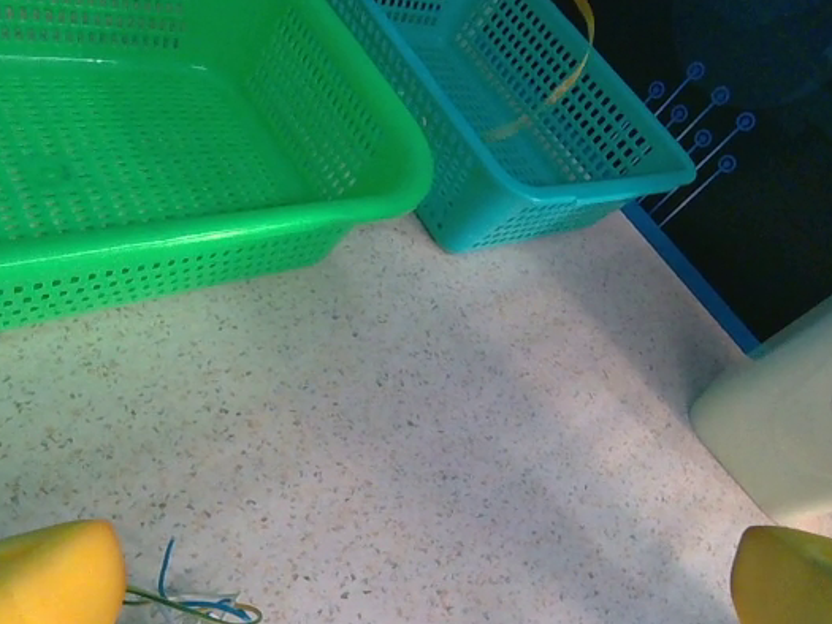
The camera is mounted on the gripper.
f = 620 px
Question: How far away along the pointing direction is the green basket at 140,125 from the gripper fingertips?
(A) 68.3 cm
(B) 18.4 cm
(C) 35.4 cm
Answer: C

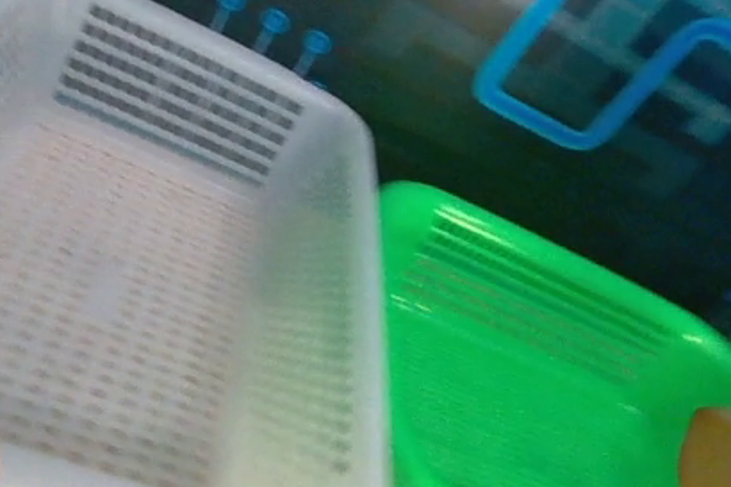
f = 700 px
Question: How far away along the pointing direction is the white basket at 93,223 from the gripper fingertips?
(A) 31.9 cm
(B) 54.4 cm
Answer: A

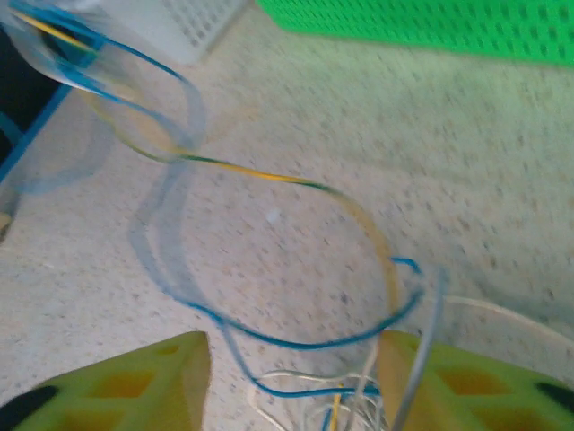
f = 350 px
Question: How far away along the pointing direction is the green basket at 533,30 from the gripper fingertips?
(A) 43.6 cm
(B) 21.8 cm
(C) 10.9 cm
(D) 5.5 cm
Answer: C

